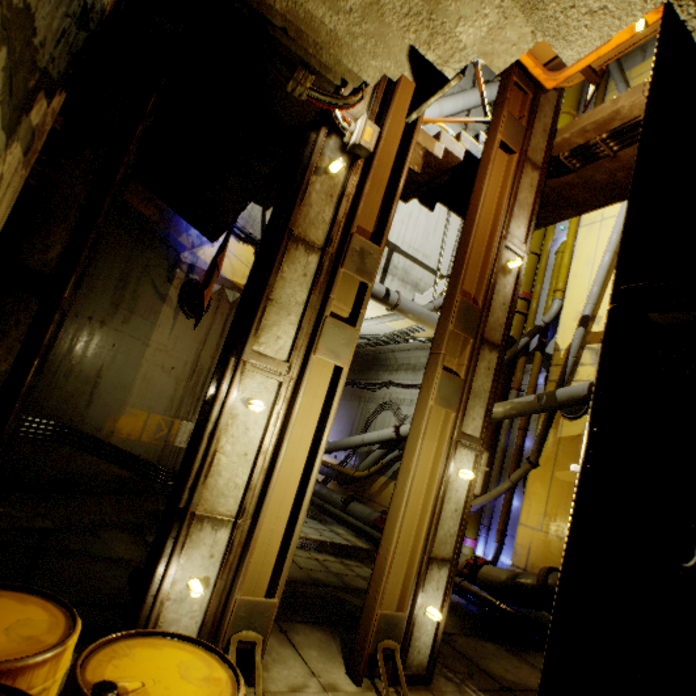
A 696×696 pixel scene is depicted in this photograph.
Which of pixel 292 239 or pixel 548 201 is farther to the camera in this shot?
pixel 548 201

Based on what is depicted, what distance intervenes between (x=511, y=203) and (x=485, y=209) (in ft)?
1.38

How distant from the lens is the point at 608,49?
5562 millimetres

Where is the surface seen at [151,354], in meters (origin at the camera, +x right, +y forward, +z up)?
(-3.80, 7.93, -0.14)

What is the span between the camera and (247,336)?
4.19 meters

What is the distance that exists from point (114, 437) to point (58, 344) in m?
2.03

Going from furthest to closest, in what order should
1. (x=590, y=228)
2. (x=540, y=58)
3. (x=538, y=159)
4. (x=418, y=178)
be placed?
(x=590, y=228), (x=418, y=178), (x=538, y=159), (x=540, y=58)

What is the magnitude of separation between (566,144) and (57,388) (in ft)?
29.8

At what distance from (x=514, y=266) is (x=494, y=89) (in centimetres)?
983

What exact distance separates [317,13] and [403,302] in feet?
31.2

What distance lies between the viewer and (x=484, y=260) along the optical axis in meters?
6.15

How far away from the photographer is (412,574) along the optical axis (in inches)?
198

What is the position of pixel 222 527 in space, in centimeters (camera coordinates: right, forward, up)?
(-123, 397, -176)

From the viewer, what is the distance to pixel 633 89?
619 cm

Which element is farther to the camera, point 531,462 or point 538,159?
point 531,462

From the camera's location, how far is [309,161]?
184 inches

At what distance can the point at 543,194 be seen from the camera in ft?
27.4

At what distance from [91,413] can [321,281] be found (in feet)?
16.8

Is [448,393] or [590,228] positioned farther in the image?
[590,228]

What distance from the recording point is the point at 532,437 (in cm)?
1238

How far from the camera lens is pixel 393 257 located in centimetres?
1255

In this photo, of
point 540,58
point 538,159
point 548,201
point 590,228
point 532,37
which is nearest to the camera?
point 532,37

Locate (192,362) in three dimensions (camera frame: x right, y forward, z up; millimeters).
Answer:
(-3366, 8881, -321)
